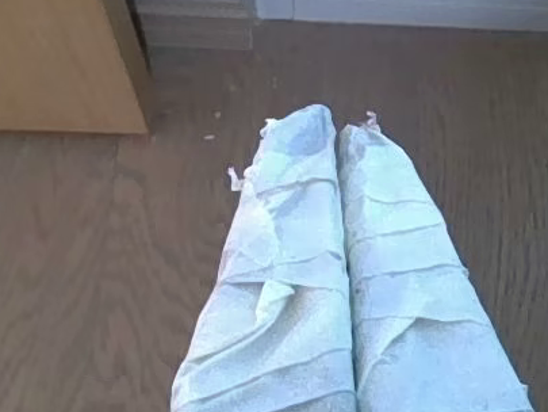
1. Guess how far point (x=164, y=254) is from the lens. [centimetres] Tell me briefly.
72.1 centimeters, roughly.
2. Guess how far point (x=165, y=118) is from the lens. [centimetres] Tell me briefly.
75.9 centimeters, roughly.
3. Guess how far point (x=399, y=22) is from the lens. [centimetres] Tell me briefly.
79.2 centimeters, roughly.
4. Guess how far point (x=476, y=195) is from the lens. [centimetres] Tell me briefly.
74.8 centimeters, roughly.
